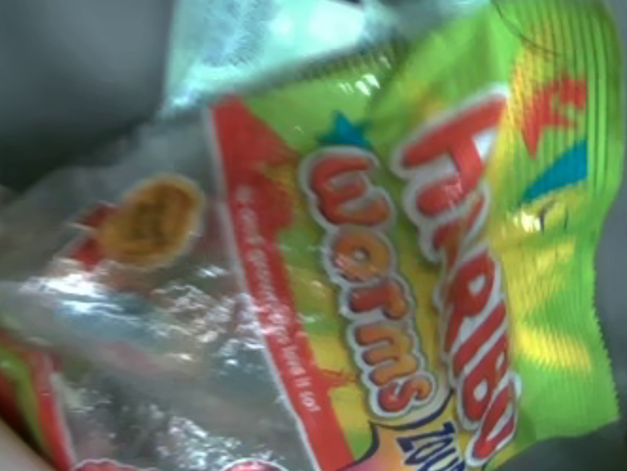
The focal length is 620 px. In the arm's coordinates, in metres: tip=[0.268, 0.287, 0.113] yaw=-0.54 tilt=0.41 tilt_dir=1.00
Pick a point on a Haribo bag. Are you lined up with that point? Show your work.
Haribo bag: at (297, 288)
Going straight down, the gripper lands at: (291, 330)
Error right in the image ~ 0.001 m
Error up in the image ~ 0.010 m
Image right, in the arm's axes = (cos(yaw), sin(yaw)) = (cos(-0.54), sin(-0.54)) = (0.858, -0.514)
Image up, in the arm's axes = (-sin(yaw), cos(yaw)) = (0.514, 0.858)
Move = error right * image right + error up * image up = 0.001 * (0.858, -0.514) + 0.010 * (0.514, 0.858) = (0.006, 0.008) m
Target = tip + move = (0.268, 0.287) + (0.006, 0.008) = (0.274, 0.295) m
Distance to move = sqrt(0.006**2 + 0.008**2) = 0.010 m
Lined up (within 0.02 m)? 0.010 < 0.02, so yes
